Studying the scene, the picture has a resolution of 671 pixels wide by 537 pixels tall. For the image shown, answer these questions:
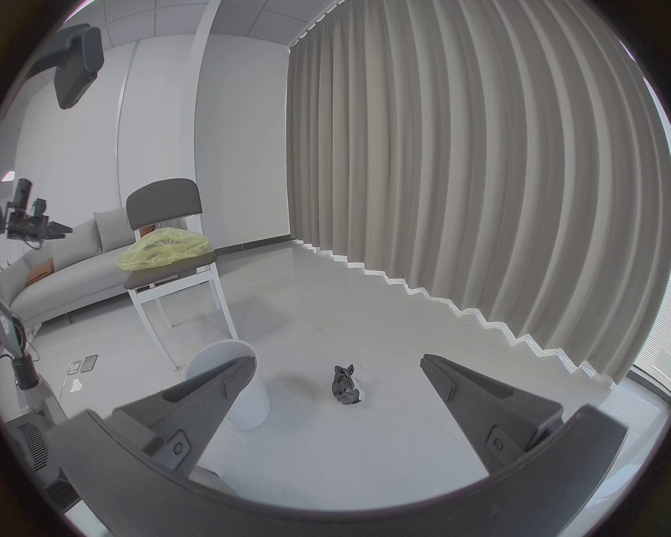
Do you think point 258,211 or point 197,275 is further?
point 258,211

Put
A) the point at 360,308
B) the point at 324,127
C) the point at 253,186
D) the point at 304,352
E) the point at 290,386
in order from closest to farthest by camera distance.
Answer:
the point at 290,386 < the point at 304,352 < the point at 360,308 < the point at 324,127 < the point at 253,186

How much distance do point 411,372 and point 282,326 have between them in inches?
26.39

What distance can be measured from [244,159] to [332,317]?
208.6 cm

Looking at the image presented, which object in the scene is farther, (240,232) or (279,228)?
(279,228)

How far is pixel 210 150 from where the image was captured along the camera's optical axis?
5.081 feet

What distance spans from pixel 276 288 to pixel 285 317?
0.378 metres

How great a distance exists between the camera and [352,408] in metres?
0.523

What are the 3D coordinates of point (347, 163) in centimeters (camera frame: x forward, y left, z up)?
(146.7, -10.7, 92.9)

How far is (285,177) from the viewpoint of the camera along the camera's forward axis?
87.95 inches

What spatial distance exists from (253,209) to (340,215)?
120.5 centimetres

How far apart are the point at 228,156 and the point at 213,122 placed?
456 millimetres

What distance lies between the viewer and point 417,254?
1129 mm

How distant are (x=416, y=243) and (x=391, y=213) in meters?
0.291

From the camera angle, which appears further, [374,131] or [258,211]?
[258,211]

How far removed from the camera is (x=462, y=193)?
813 mm

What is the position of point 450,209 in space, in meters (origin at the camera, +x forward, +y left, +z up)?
(0.871, -0.637, 0.325)

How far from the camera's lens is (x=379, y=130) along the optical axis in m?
1.086

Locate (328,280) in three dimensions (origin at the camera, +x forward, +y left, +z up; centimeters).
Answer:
(144.3, 5.4, -9.0)

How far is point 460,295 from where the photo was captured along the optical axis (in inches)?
37.24

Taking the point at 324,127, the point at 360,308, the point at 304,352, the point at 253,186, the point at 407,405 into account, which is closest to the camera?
the point at 407,405

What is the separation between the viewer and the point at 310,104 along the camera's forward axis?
1475 millimetres

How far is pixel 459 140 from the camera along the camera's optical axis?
27.53 inches
